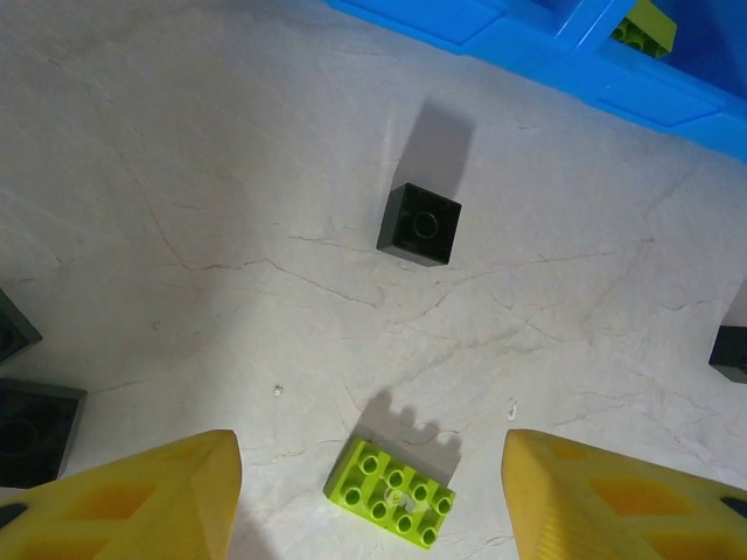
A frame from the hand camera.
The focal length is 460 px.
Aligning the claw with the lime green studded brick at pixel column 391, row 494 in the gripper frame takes 1 centimeter right and 12 centimeters down.
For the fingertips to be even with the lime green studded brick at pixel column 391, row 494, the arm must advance 9 centimeters.
